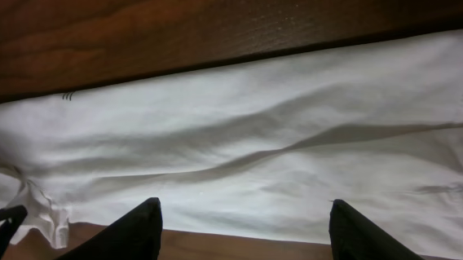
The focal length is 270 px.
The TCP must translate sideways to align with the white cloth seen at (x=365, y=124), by 7 cm right.
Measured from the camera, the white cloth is 16 cm away.
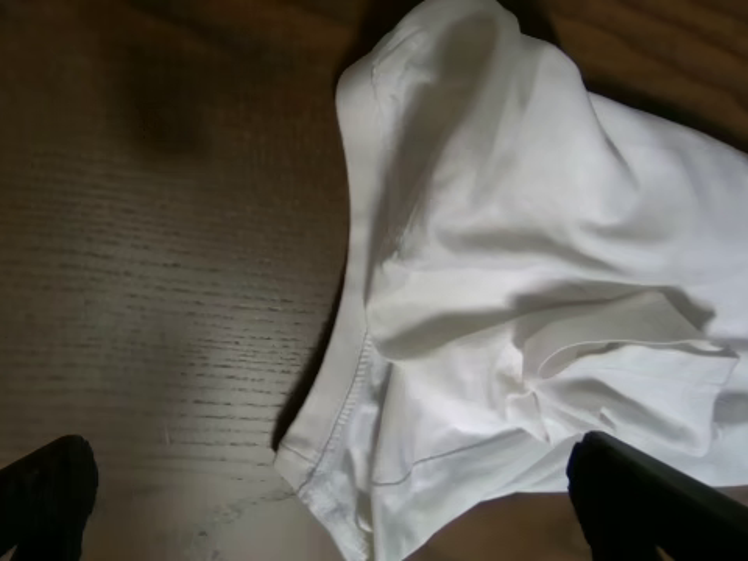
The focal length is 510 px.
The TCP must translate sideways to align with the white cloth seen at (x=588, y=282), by 11 cm right.
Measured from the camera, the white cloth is 22 cm away.
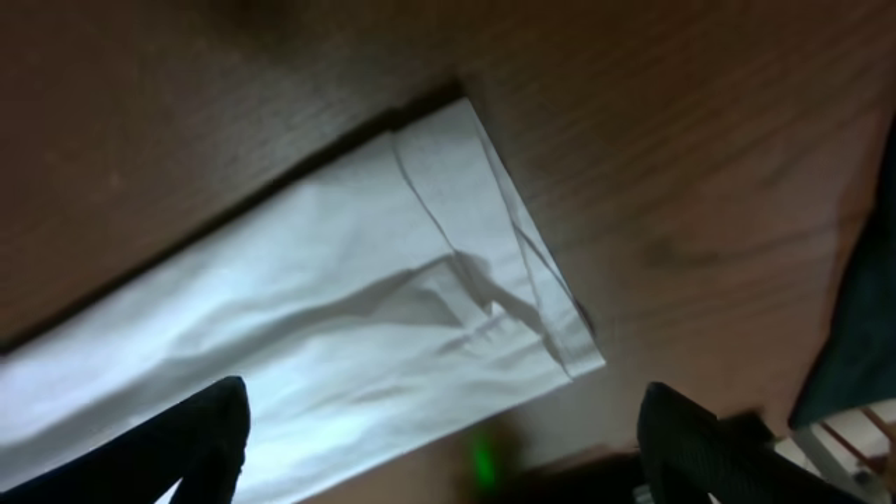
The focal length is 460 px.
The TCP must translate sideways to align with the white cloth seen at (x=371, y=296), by 3 cm left.
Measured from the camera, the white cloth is 19 cm away.
